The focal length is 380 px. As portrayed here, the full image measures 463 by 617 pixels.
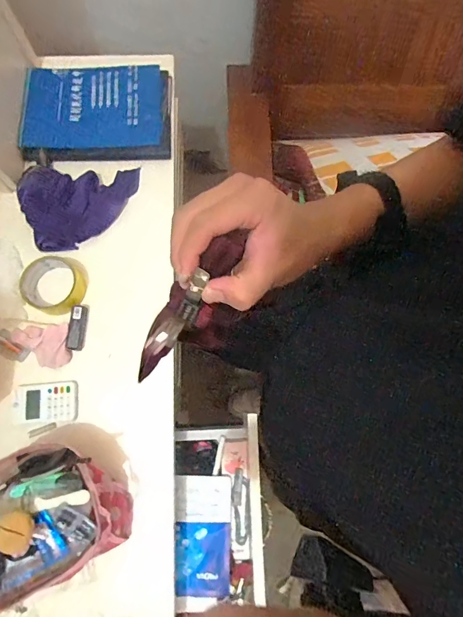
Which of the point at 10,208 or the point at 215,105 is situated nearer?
the point at 10,208

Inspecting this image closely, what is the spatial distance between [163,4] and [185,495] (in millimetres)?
1018

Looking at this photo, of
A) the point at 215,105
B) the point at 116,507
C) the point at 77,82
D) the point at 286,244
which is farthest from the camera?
the point at 215,105

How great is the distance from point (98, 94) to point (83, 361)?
455 mm

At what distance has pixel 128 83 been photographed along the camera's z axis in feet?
2.15

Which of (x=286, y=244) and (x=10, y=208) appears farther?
(x=10, y=208)

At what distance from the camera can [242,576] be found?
615 mm

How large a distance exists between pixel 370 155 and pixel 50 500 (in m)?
0.77

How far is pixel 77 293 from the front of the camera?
58.3 centimetres

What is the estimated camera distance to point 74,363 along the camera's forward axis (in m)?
0.57

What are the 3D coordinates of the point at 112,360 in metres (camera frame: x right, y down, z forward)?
(-0.186, 0.080, 0.590)

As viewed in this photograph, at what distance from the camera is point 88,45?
3.025 ft

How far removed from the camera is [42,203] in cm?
58.7

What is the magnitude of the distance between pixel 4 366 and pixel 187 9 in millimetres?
867

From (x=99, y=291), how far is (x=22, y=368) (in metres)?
0.16

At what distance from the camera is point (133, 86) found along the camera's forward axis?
0.65 m

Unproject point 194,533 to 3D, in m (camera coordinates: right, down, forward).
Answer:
(-0.058, 0.352, 0.591)

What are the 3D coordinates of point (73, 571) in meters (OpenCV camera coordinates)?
(-0.185, 0.307, 0.442)

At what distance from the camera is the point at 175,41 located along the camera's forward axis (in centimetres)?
94.5

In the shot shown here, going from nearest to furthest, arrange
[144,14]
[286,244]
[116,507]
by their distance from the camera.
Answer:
[286,244]
[116,507]
[144,14]

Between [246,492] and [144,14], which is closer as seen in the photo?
[246,492]

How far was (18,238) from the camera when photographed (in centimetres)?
62.5

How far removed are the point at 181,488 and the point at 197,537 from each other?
0.245 ft
